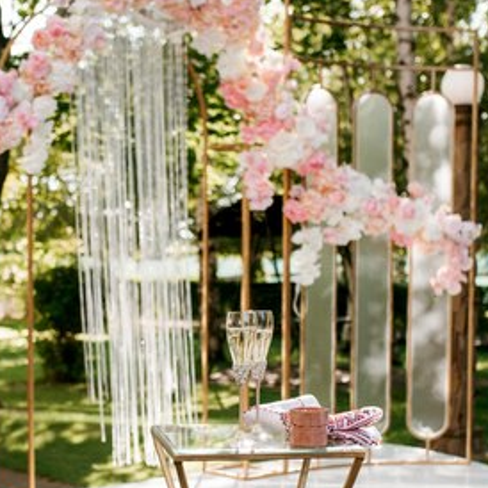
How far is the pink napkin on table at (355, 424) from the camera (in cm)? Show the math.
Opposite edges: (327, 427), (380, 427)
Real span ≈ 12.4 cm
Span in the image = 380 - 327 = 53 px
Focal length ≈ 1200 px
Distance = focal length × real span / span in the image = 1200 × 12.4 / 53 = 280.8 cm
